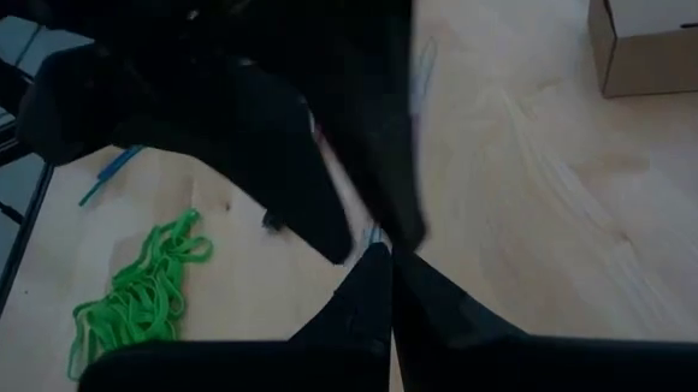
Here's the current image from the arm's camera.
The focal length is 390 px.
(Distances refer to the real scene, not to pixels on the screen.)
The Euclidean distance from pixel (155, 203) to pixel (45, 257) measures 13.0 cm.
The depth of pixel (155, 203) is 38.8 cm.
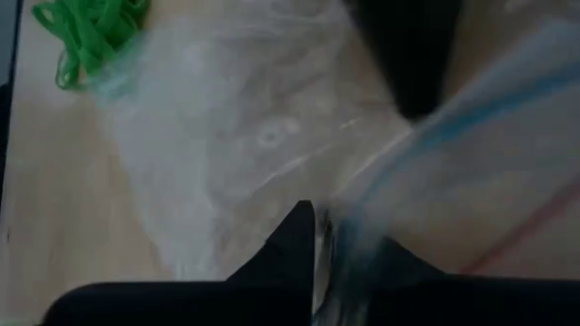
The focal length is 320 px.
The Euclidean distance from pixel (522, 227) to pixel (453, 69) measures 4.8 cm.
The depth of pixel (60, 319) is 3.6 cm.
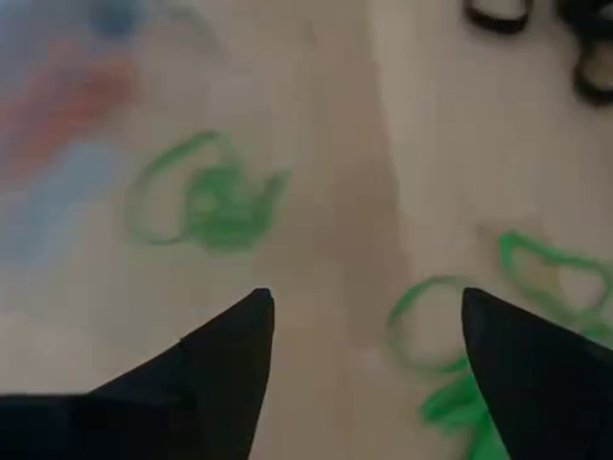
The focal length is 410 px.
The Euclidean distance from pixel (395, 360) to pixel (170, 138) measures 22.3 cm.
The depth of pixel (114, 303) is 27.8 cm.
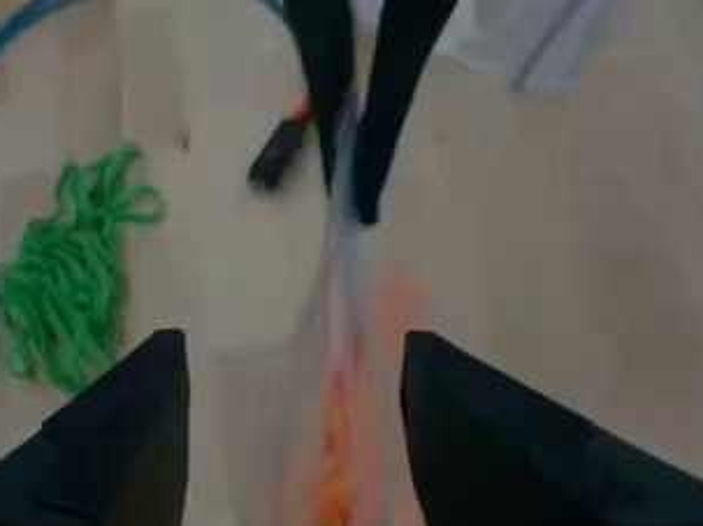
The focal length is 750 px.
The Euclidean distance from pixel (22, 161) to pixel (564, 31) measures 32.5 cm.
The depth of pixel (70, 91) is 46.5 cm.
